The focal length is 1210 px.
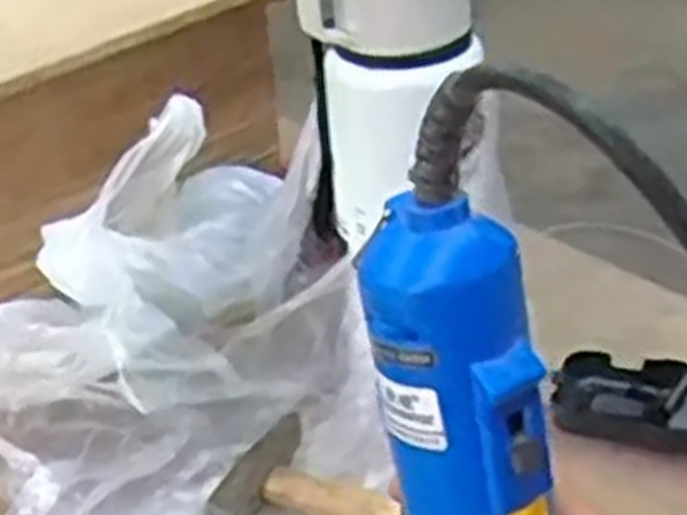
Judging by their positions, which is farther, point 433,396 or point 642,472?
point 642,472

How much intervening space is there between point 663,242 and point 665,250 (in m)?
0.016

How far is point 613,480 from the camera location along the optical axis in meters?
0.603

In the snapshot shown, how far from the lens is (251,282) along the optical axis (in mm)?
624

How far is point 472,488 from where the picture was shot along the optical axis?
0.303m

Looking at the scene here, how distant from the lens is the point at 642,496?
0.597 metres

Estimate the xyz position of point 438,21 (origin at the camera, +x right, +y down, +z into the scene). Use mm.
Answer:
(41, -102, 525)

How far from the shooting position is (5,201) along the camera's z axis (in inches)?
24.46

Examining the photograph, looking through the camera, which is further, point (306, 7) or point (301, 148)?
point (301, 148)

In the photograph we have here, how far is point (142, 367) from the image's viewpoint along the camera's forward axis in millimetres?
548

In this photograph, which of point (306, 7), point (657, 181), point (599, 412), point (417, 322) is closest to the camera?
point (657, 181)

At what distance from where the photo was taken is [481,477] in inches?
11.81

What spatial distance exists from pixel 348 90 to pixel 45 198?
0.183 m

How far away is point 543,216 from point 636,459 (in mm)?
1423

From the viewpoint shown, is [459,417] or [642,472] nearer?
[459,417]

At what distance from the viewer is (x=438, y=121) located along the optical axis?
26.8 cm

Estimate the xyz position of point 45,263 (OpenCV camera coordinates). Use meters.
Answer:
(-0.147, 0.003, 0.590)

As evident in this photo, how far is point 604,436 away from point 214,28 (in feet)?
0.961

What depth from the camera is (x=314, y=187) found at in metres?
0.605

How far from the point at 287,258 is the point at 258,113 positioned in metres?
0.120

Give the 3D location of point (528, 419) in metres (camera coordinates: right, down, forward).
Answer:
(0.045, 0.039, 0.300)

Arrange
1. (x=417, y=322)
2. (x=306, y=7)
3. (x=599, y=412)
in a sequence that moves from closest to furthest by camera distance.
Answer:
(x=417, y=322), (x=306, y=7), (x=599, y=412)

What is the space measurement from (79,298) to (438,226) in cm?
34.9
